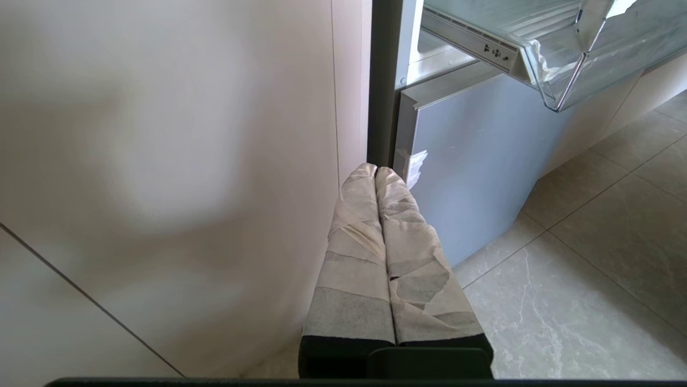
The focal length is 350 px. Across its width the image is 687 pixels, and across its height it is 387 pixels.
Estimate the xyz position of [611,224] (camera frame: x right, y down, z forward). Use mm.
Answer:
(1033, 111, 1333)

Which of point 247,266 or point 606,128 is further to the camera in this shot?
point 606,128

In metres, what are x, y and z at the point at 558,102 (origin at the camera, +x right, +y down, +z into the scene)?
(0.276, -0.117, 0.444)

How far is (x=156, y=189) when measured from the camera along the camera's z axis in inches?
19.21

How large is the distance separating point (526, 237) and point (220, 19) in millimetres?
1278

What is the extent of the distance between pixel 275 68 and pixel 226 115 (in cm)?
9.1

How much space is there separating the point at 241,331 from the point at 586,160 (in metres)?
1.580

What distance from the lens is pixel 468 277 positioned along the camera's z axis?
1.199 metres

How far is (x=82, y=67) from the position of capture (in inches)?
13.94

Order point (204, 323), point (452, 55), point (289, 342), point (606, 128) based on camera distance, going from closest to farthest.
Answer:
point (452, 55) < point (204, 323) < point (289, 342) < point (606, 128)

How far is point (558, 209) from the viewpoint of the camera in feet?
4.537

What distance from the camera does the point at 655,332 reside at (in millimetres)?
1076

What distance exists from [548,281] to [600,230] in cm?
34.0

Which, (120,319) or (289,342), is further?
(289,342)

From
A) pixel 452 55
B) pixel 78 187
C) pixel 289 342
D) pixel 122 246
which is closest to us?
pixel 78 187

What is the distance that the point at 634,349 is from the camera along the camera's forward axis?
1047mm

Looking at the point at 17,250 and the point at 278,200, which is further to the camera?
the point at 278,200

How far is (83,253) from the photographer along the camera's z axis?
488 millimetres

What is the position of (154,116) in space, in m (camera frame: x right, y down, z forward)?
(-0.224, -0.095, 0.422)

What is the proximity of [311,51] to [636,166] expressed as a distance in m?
1.690

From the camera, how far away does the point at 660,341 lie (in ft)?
3.480

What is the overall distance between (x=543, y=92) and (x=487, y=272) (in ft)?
2.911

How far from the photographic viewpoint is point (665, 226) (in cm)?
132.1
